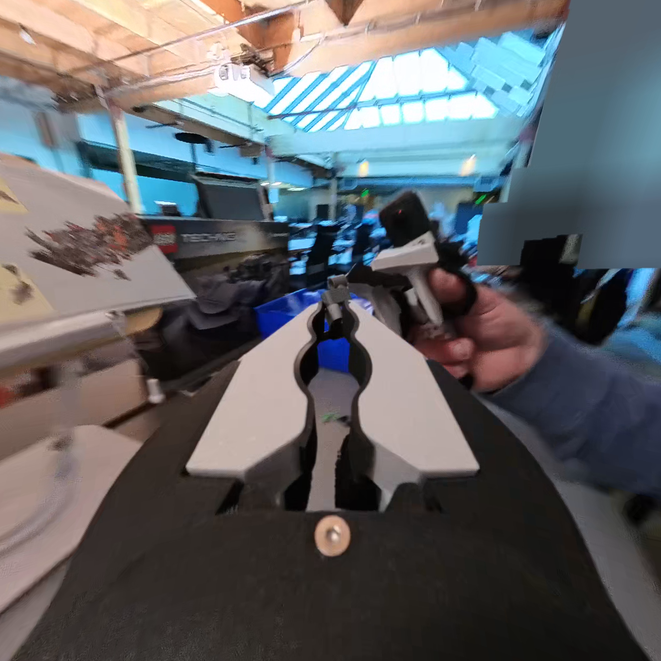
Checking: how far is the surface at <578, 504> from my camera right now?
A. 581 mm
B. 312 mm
B
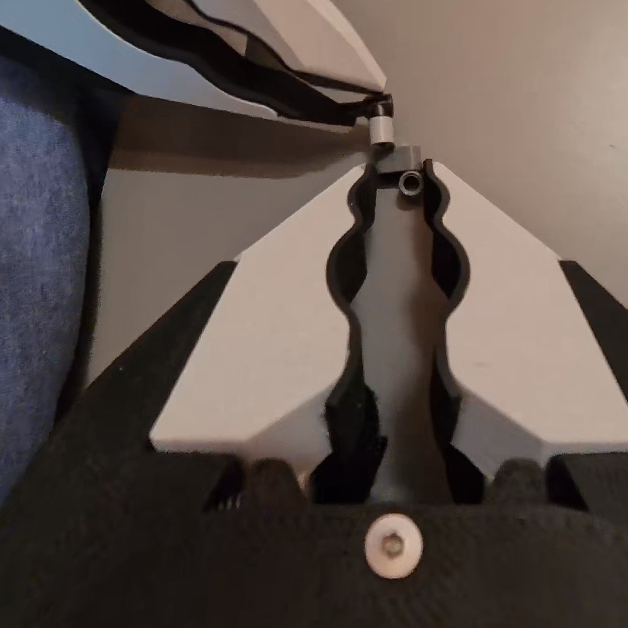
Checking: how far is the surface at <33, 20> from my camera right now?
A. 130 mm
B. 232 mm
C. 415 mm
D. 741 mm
A
